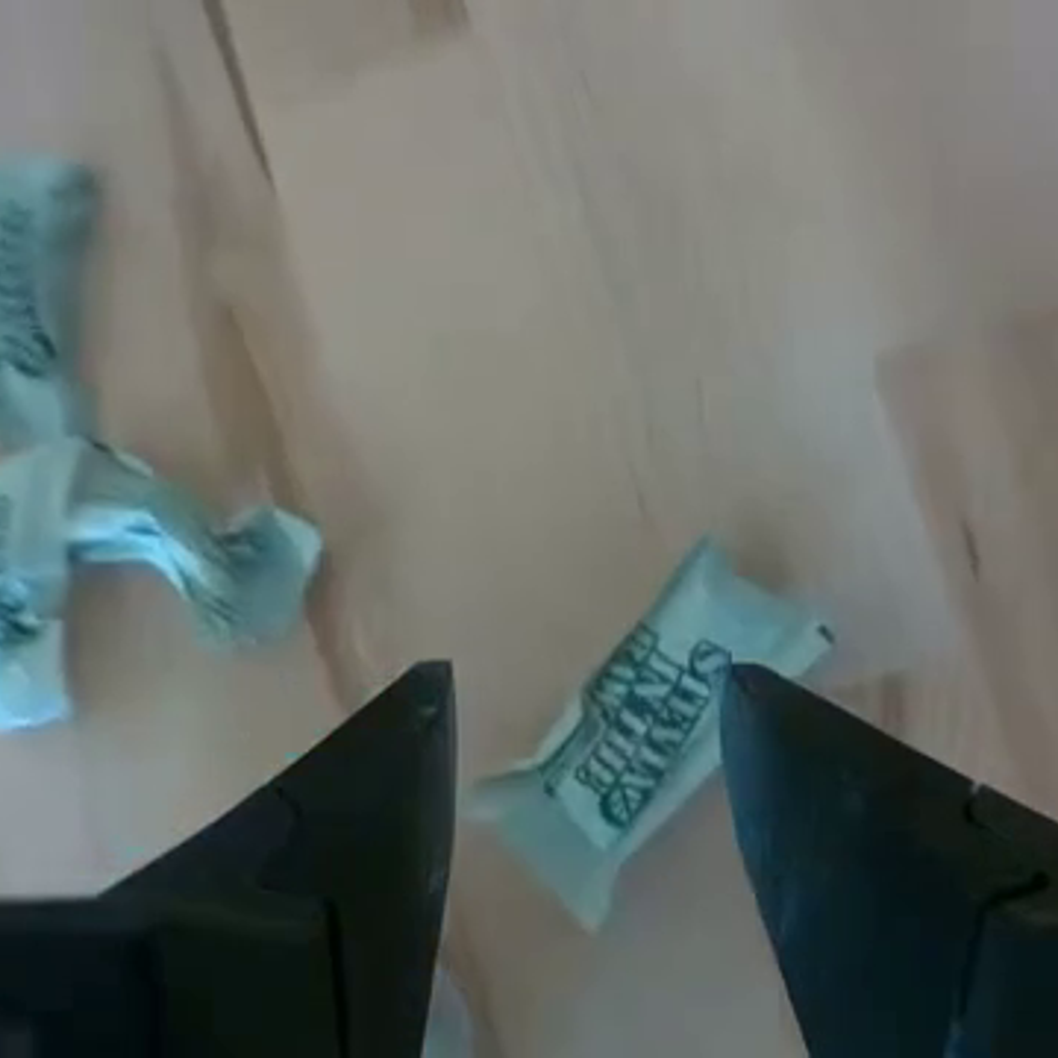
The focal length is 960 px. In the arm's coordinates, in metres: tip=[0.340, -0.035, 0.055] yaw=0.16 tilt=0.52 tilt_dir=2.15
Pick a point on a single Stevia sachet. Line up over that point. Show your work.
Single Stevia sachet: pixel (645, 733)
Going straight down, the gripper lands at: (632, 688)
Error right in the image ≈ 0.001 m
Error up in the image ≈ -0.007 m
Image right, in the arm's axes = (cos(yaw), sin(yaw)) = (cos(0.16), sin(0.16)) = (0.987, 0.159)
Image up, in the arm's axes = (-sin(yaw), cos(yaw)) = (-0.159, 0.987)
Move = error right * image right + error up * image up = 0.001 * (0.987, 0.159) + (-0.007) * (-0.159, 0.987) = (0.002, -0.007) m
New position = tip + move = (0.340, -0.035) + (0.002, -0.007) = (0.342, -0.042) m
Length of the move = sqrt(0.002^2 + (-0.007)^2) = 0.007 m
Already lined up (within 0.02 m)? 0.007 < 0.02, so yes
